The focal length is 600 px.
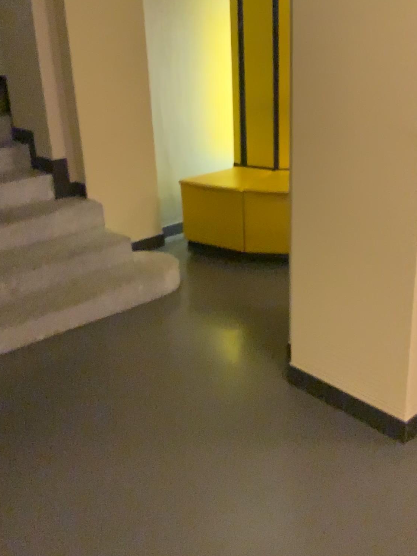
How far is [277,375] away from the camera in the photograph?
2611mm

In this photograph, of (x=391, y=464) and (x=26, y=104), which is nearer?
(x=391, y=464)

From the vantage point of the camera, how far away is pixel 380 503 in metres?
1.88

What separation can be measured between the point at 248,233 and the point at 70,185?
1.20m

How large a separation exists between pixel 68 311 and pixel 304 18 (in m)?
1.86

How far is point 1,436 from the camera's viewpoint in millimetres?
2323

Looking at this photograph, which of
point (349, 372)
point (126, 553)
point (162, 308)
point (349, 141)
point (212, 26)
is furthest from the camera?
point (212, 26)

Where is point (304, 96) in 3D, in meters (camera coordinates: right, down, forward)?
(0.34, -0.63, 2.05)

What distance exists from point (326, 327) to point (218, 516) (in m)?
0.81

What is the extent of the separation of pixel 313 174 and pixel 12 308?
1.74 metres

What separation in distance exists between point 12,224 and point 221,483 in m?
2.17

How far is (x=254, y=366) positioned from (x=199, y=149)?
7.59 feet

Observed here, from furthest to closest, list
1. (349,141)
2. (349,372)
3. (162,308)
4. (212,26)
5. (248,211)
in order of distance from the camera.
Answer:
1. (212,26)
2. (248,211)
3. (162,308)
4. (349,372)
5. (349,141)

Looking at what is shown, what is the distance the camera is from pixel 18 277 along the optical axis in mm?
3227

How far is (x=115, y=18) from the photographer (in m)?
3.64

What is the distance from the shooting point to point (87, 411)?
2445mm

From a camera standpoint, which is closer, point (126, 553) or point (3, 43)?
point (126, 553)

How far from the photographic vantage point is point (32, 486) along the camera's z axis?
206 cm

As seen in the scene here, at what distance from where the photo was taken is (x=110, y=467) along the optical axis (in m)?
2.12

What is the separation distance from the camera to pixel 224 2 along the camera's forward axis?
13.4 ft

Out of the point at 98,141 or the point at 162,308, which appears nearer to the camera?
the point at 162,308

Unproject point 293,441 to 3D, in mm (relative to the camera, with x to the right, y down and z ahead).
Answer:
(311, 596, 2184)

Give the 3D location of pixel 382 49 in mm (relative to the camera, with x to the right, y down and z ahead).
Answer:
(528, -693, 1767)
